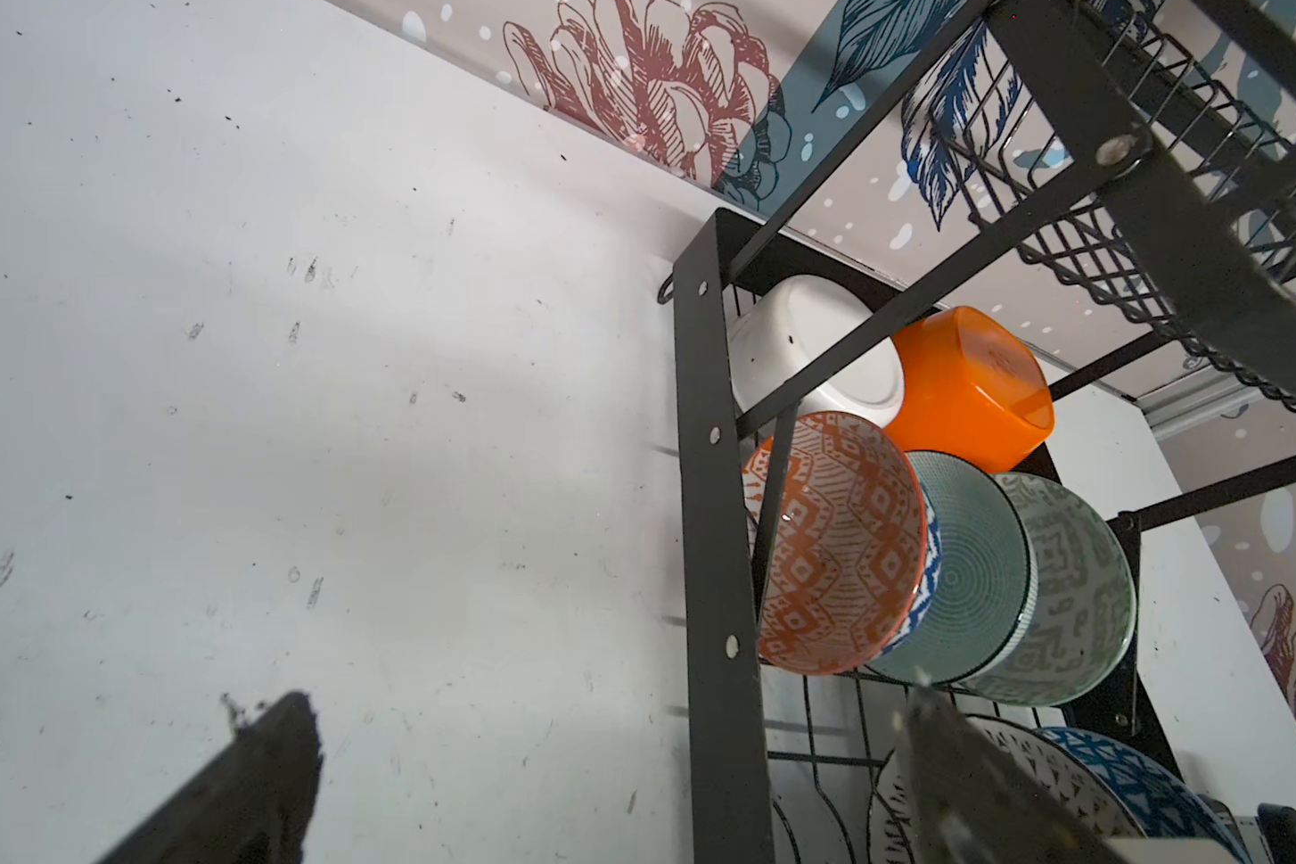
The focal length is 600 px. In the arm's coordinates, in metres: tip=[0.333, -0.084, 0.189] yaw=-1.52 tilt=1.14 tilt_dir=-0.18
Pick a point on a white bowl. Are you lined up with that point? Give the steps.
White bowl: at (807, 313)
Going straight down, the gripper lands at: (386, 788)
Error right in the picture ~ 0.185 m
Error up in the picture ~ 0.223 m
Picture right, in the arm's axes = (cos(yaw), sin(yaw)) = (cos(-1.52), sin(-1.52)) = (0.051, -0.999)
Picture up, in the arm's axes = (-sin(yaw), cos(yaw)) = (0.999, 0.051)
Move = error right * picture right + error up * picture up = 0.185 * (0.051, -0.999) + 0.223 * (0.999, 0.051) = (0.232, -0.173) m
Goal = tip + move = (0.333, -0.084) + (0.232, -0.173) = (0.565, -0.257) m
Length of the move = sqrt(0.232**2 + (-0.173)**2) = 0.289 m
Lined up (within 0.02 m)? 0.289 >= 0.02, so no
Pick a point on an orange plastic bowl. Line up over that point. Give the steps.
Orange plastic bowl: at (980, 410)
Going straight down, the gripper lands at: (386, 788)
Error right in the picture ~ 0.296 m
Error up in the picture ~ 0.180 m
Picture right, in the arm's axes = (cos(yaw), sin(yaw)) = (cos(-1.52), sin(-1.52)) = (0.051, -0.999)
Picture up, in the arm's axes = (-sin(yaw), cos(yaw)) = (0.999, 0.051)
Move = error right * picture right + error up * picture up = 0.296 * (0.051, -0.999) + 0.180 * (0.999, 0.051) = (0.195, -0.287) m
Goal = tip + move = (0.333, -0.084) + (0.195, -0.287) = (0.528, -0.371) m
Length of the move = sqrt(0.195**2 + (-0.287)**2) = 0.347 m
Lined up before the move (within 0.02 m)? 0.347 >= 0.02, so no
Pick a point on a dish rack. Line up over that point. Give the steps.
Dish rack: at (1182, 220)
Going straight down, the gripper lands at: (386, 788)
Error right in the picture ~ 0.129 m
Error up in the picture ~ 0.104 m
Picture right, in the arm's axes = (cos(yaw), sin(yaw)) = (cos(-1.52), sin(-1.52)) = (0.051, -0.999)
Picture up, in the arm's axes = (-sin(yaw), cos(yaw)) = (0.999, 0.051)
Move = error right * picture right + error up * picture up = 0.129 * (0.051, -0.999) + 0.104 * (0.999, 0.051) = (0.110, -0.124) m
Goal = tip + move = (0.333, -0.084) + (0.110, -0.124) = (0.443, -0.208) m
Length of the move = sqrt(0.110**2 + (-0.124)**2) = 0.166 m
Lined up before the move (within 0.02 m)? 0.166 >= 0.02, so no
